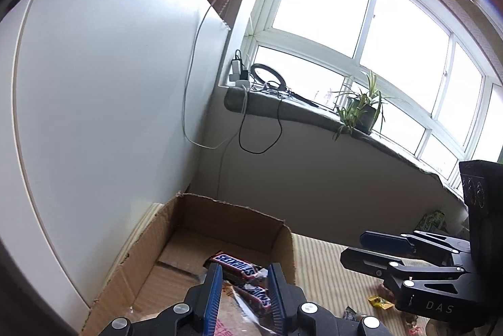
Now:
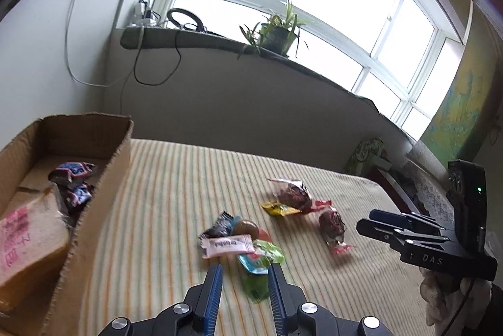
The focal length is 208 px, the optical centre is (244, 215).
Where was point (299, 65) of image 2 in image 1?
[382, 145]
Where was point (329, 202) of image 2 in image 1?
hidden
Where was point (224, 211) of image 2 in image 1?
[348, 306]
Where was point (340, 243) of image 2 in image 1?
[414, 326]
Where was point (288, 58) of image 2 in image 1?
[374, 138]
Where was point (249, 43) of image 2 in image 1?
[344, 123]
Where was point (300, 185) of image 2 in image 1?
hidden
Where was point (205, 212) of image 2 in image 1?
[335, 306]
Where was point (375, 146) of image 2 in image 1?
[437, 219]
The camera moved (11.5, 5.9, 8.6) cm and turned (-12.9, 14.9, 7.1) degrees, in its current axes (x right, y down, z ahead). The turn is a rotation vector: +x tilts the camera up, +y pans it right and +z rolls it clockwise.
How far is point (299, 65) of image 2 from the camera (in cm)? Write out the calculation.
Match in image 1: (382, 145)
Lens distortion: too large to triangulate
Depth by eye ≈ 55.8 cm
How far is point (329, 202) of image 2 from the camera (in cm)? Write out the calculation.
Match in image 1: hidden, so can't triangulate
Depth by eye ≈ 29.7 cm
